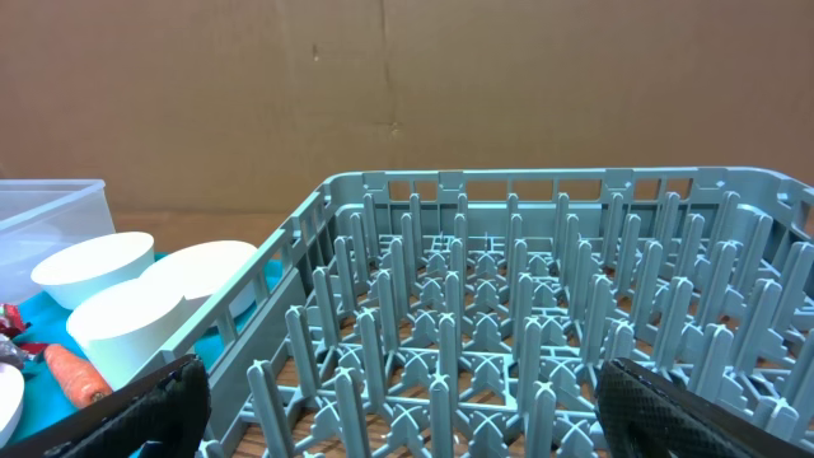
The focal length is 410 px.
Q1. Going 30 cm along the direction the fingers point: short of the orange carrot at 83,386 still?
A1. no

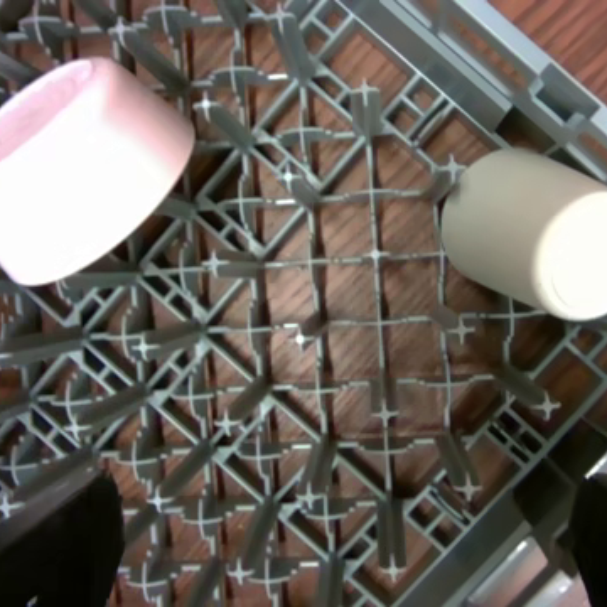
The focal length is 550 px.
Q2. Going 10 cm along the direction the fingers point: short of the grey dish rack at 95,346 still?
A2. yes

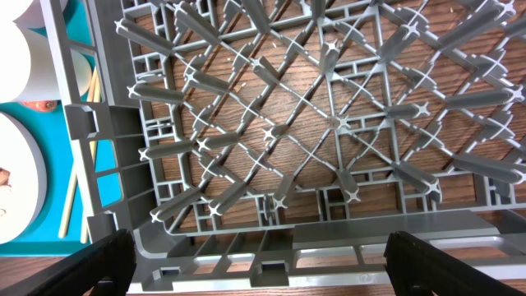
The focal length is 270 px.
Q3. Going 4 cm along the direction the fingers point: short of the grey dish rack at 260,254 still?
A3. yes

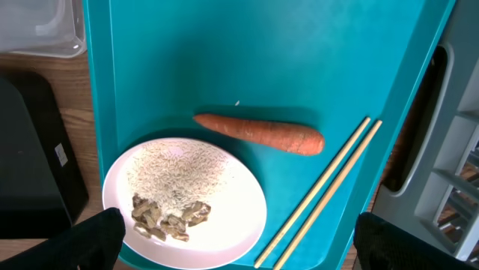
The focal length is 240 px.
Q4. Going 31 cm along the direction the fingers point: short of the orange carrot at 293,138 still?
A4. no

